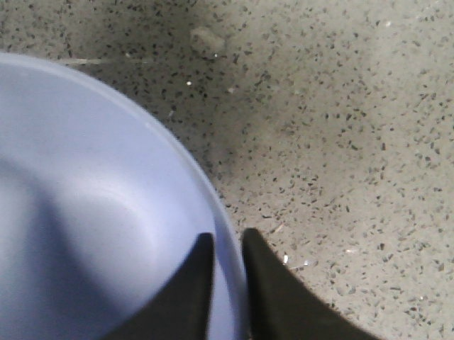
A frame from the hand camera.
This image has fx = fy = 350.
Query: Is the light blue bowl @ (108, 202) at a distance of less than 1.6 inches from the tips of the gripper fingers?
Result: no
